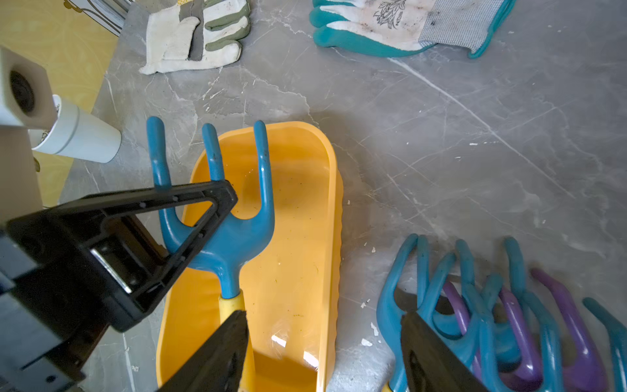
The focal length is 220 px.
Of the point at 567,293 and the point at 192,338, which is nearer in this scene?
the point at 567,293

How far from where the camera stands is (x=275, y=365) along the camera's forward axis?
22.4cm

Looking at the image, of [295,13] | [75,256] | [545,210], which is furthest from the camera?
[295,13]

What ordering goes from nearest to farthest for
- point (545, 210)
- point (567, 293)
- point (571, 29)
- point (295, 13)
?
point (567, 293) → point (545, 210) → point (571, 29) → point (295, 13)

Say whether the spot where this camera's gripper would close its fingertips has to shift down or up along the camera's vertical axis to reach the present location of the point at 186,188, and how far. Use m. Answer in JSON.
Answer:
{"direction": "up", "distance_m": 0.056}

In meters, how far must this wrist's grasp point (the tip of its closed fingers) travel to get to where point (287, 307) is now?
0.154

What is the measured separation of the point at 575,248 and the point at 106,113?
0.749 metres

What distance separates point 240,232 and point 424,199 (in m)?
0.169

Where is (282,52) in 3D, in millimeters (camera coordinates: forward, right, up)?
(327, -54, 201)

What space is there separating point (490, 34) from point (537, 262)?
196 mm

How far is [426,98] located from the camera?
0.767 ft

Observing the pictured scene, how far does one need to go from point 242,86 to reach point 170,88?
17.1cm

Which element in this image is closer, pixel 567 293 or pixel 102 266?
pixel 102 266

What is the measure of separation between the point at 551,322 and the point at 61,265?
0.270 m

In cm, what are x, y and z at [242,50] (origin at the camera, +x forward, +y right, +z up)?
(36.0, -12.4, 22.4)

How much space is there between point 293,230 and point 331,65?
205mm

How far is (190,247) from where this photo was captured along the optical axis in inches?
5.39

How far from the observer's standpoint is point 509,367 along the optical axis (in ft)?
0.496

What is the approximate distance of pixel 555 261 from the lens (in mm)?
170

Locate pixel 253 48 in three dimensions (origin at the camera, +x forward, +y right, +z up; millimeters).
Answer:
(352, -104, 221)

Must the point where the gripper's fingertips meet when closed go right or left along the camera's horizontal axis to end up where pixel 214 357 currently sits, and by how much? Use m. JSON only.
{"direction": "left", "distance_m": 0.034}

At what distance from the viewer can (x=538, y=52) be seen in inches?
8.11

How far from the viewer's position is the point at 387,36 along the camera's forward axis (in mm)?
253

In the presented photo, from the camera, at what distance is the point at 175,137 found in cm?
37.2

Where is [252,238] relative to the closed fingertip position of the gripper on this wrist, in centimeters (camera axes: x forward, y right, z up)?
(7.0, -5.0, 2.1)

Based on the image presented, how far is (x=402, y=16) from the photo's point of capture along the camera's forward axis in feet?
0.815

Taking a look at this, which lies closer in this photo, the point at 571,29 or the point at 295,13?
the point at 571,29
